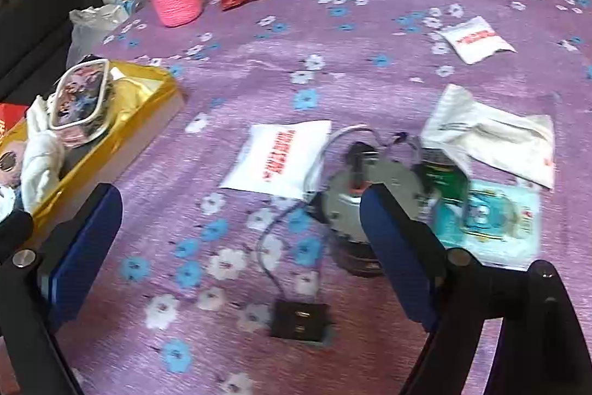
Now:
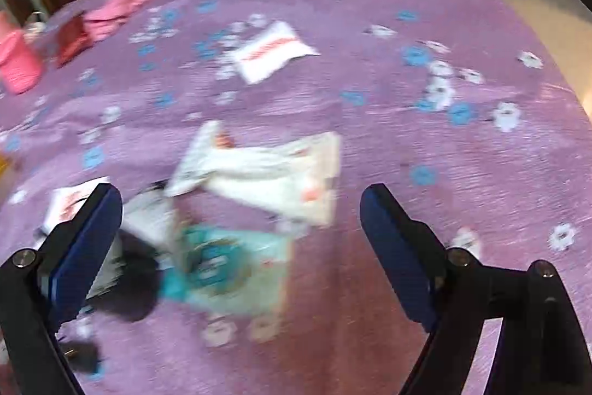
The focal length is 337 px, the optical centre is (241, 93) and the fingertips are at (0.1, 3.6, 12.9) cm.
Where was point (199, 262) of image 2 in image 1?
[468, 208]
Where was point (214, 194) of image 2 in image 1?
[461, 150]
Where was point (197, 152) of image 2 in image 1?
[452, 108]
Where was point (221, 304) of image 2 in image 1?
[492, 248]
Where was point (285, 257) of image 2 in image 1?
[537, 210]
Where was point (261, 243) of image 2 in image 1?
[518, 196]
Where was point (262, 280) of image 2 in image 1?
[525, 228]
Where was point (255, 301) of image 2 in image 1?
[520, 246]
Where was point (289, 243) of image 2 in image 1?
[538, 199]
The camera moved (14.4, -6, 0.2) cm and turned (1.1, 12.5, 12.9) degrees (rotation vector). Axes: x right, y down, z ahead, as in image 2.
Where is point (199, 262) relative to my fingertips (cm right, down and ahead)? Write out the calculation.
Match in image 1: (468, 208)
Lens distortion: too large to triangulate
Estimated depth ~ 19.3 cm
Right of the camera ~ -2.7 cm
Down from the camera ~ 10.7 cm
Offset = (right, down, depth) - fingertips = (-2.7, 10.7, 19.3) - (0.1, 3.6, 12.9) = (-2.8, 7.1, 6.4) cm
Is that point where the fingertips would close? no
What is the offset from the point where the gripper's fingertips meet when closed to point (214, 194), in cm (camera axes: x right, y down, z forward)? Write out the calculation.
Match in image 1: (461, 150)
Lens distortion: too large to triangulate
Estimated depth ~ 24.9 cm
Right of the camera ~ -2.0 cm
Down from the camera ~ 7.8 cm
Offset = (right, down, depth) - fingertips = (-2.0, 7.8, 24.9) - (0.1, 3.6, 12.9) = (-2.1, 4.2, 12.0) cm
Is that point where the fingertips would close? no
